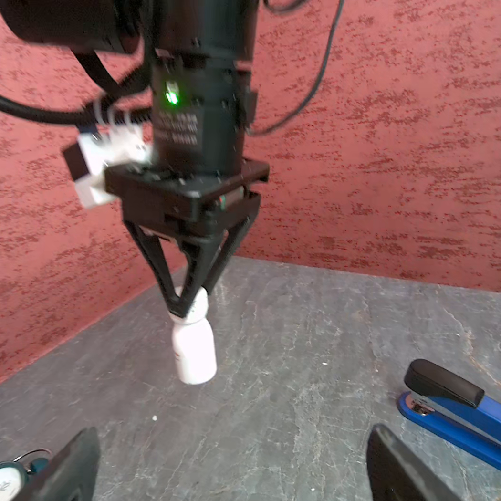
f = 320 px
How much do the fingers need to go left or right to get in line with the white bottle at (x=193, y=332) in centimeters? Round it. Use a full sentence. Answer: Measured left/right from the fingertips, the white bottle at (x=193, y=332) sits 3 cm left.
Approach-axis distance from fingertips to the white bottle at (x=193, y=332), please. Use centimeters. Round it. Use a full sentence. Answer: Only counting the approach direction, the white bottle at (x=193, y=332) is forward of the fingertip plane by 15 cm.
